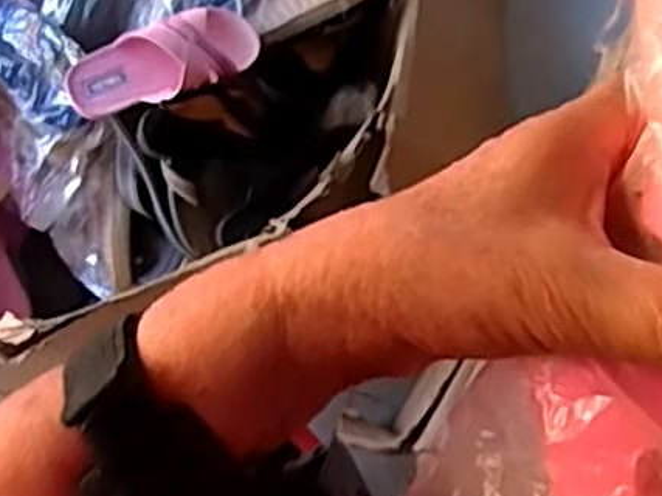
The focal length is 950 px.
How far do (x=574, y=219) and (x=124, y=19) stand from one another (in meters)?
1.069

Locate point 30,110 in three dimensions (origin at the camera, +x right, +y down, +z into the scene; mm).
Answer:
(-357, -163, 1102)

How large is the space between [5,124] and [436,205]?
101.2 centimetres

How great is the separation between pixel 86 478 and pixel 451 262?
4.27 inches

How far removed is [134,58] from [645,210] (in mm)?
929

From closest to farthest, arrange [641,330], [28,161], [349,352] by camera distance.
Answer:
[641,330] < [349,352] < [28,161]

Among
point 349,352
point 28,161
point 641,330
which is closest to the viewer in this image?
point 641,330

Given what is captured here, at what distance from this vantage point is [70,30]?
1.173 m

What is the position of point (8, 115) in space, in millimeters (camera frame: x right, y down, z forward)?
(-396, -163, 1140)

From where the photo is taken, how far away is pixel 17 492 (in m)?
0.245

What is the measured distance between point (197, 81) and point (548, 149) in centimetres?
87.5

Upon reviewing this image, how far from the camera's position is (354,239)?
235 mm

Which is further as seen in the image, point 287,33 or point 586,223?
point 287,33

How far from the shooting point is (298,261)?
0.238 m

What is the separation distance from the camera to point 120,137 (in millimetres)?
1125

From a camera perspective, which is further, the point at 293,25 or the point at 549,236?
the point at 293,25

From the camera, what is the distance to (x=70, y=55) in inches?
44.42

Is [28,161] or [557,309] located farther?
[28,161]

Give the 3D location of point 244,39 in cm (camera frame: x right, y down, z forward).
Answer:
(-10.6, -25.4, 113.6)

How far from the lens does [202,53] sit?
42.69 inches

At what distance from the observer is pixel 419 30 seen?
1.214 meters

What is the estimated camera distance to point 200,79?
107.9 cm
